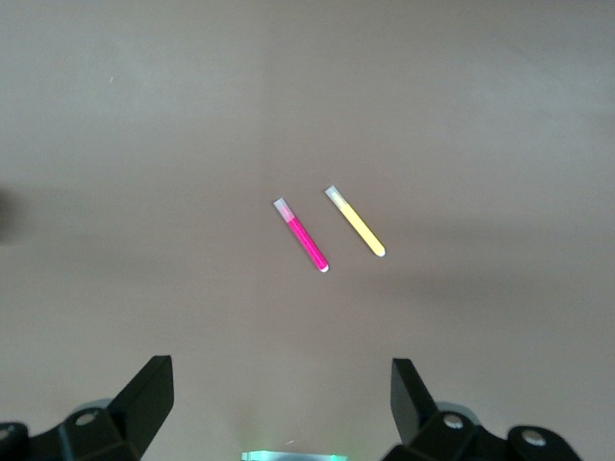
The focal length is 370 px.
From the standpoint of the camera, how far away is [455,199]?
55.5 centimetres

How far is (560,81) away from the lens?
1.676 ft

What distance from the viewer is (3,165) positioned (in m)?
0.549

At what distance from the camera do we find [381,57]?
506 mm

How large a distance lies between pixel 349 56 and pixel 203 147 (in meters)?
0.242

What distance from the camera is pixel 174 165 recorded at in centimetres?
54.7

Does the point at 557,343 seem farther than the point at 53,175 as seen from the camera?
Yes

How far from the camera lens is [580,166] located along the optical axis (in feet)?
1.772

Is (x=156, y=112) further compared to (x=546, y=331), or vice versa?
(x=546, y=331)

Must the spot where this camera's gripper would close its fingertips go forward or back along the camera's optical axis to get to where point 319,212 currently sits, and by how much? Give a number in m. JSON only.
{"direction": "forward", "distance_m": 0.399}

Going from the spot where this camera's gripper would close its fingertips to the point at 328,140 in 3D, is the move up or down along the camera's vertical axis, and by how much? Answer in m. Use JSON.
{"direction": "up", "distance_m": 0.191}

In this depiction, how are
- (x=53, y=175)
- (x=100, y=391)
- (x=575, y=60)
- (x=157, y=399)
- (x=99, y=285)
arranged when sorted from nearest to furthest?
(x=157, y=399) → (x=575, y=60) → (x=53, y=175) → (x=99, y=285) → (x=100, y=391)

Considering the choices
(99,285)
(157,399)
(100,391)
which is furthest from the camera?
(100,391)

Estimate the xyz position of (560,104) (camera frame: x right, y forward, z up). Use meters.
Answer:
(0.353, 0.518, 0.180)

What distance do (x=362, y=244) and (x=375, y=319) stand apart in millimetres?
130

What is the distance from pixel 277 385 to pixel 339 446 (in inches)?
6.64

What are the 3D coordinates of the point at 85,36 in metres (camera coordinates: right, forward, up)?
(-0.307, 0.503, 0.267)

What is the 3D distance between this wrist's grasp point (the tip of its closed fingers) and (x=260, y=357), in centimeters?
49.3

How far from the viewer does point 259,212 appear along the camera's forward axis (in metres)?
0.564

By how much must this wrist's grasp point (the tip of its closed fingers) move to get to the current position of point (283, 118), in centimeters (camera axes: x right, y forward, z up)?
(-2.6, 36.4, 22.1)

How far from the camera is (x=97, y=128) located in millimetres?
534

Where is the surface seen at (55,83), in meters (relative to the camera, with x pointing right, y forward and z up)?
(-0.359, 0.519, 0.210)

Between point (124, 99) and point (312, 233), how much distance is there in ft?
1.090

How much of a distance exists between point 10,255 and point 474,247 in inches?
28.78

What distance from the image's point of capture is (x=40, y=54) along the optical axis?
50.9 centimetres

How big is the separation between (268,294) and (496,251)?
0.364 m

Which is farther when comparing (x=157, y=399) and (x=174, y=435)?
(x=174, y=435)
